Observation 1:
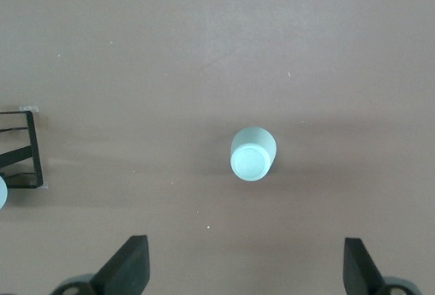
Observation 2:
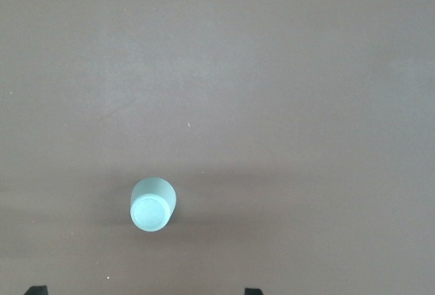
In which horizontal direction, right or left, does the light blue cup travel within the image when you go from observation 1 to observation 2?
left

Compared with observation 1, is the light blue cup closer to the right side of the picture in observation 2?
no

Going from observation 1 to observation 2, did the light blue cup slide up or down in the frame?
down

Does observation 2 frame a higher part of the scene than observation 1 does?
yes

